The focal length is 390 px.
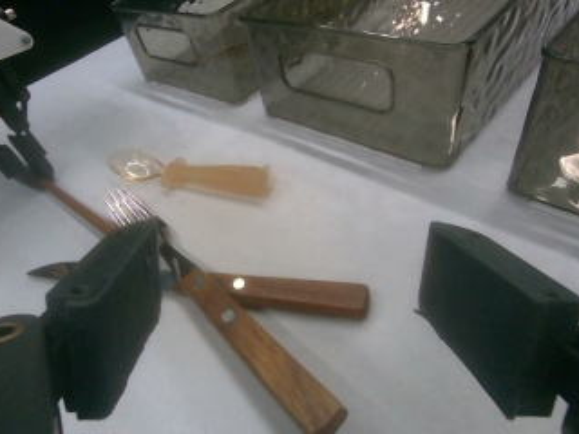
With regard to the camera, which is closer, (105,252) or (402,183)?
(105,252)

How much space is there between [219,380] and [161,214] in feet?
0.41

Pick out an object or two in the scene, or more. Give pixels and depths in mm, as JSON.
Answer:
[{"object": "crossed fork", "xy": [180, 263], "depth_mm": 202}]

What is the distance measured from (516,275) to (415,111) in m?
0.16

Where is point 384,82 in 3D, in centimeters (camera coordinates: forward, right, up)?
(22.1, 5.2, 7.4)

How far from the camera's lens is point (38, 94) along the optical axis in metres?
0.43

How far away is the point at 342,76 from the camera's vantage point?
238mm

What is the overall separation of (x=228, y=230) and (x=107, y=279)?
16.7 cm

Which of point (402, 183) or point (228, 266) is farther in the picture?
point (402, 183)

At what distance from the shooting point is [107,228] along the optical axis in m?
0.25

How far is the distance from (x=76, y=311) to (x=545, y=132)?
0.660ft

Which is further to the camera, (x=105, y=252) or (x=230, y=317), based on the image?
(x=230, y=317)

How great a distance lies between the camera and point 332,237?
21.9 cm

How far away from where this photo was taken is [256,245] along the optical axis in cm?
22.4

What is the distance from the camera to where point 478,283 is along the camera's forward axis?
0.267 ft

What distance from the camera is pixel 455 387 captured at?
0.518ft

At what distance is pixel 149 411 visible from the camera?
0.17 m

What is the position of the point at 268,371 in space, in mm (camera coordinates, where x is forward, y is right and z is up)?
(147, -8, -58)
